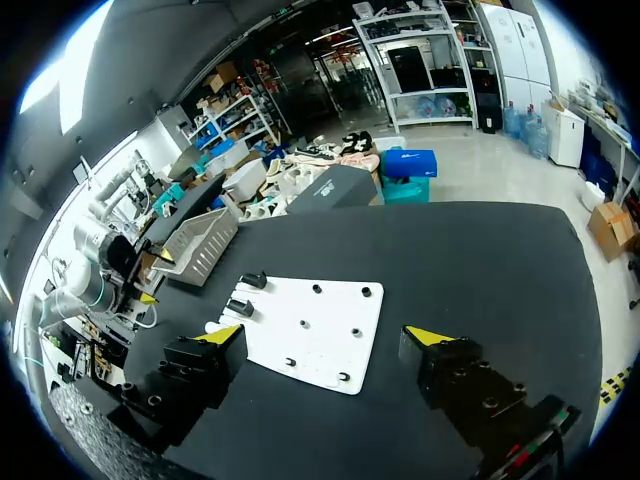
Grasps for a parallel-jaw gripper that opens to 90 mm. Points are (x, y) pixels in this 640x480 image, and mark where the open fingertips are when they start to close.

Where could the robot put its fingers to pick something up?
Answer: [[241, 323], [248, 297]]

